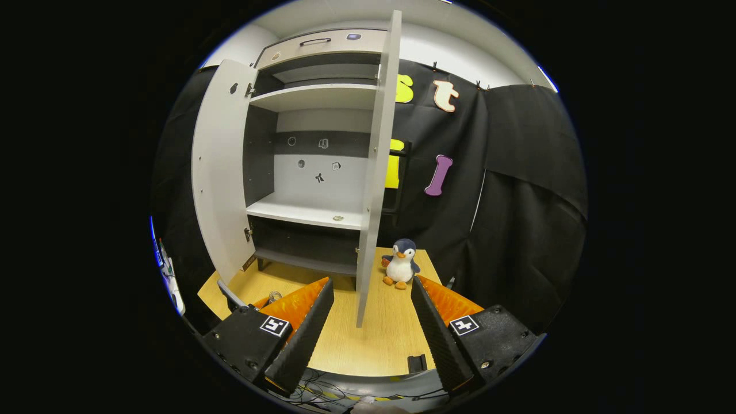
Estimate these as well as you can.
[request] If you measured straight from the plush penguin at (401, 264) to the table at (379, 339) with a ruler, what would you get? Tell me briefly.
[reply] It's about 14.3 inches.
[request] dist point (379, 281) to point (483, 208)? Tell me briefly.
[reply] My estimate is 38.1 inches.
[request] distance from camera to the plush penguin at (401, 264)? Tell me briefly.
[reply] It's 27.1 inches away.
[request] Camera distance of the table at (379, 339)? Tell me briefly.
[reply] Looks like 16.6 inches.
